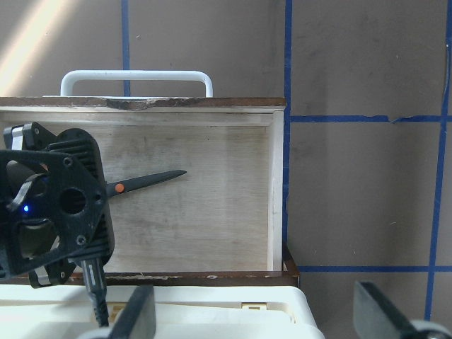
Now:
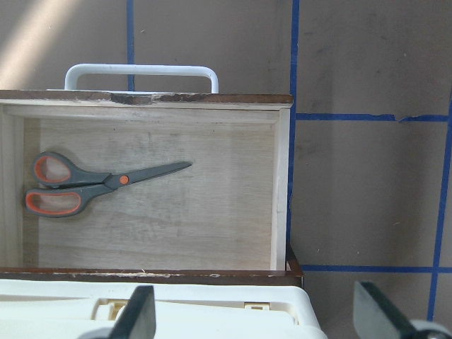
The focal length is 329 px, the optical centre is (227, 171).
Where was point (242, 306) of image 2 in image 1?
[240, 306]
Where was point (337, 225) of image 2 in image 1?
[334, 226]
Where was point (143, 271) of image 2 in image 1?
[141, 274]
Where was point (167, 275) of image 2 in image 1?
[165, 277]
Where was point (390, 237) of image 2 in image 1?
[386, 237]
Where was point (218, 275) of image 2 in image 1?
[215, 277]
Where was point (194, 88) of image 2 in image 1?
[188, 92]
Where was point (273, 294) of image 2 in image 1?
[270, 294]
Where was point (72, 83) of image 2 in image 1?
[68, 90]
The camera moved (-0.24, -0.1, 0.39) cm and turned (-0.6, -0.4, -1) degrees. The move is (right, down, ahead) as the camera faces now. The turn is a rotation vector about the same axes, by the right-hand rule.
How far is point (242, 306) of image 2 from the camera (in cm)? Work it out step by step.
Same point in image 1: (240, 306)
Lens distortion: small
Without the rotation = (240, 306) rotated by (0.6, 0.4, 1) degrees = (240, 302)
Disparity in y = 302 − 306 = -4 px, too small to triangulate
Depth ≈ 27.7 cm
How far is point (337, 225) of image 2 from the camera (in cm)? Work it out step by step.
Same point in image 1: (334, 226)
Lens distortion: small
Without the rotation = (334, 226) rotated by (0.6, 0.4, 1) degrees = (335, 224)
Disparity in x = 335 − 337 = -2 px, too small to triangulate
Depth ≈ 50.7 cm
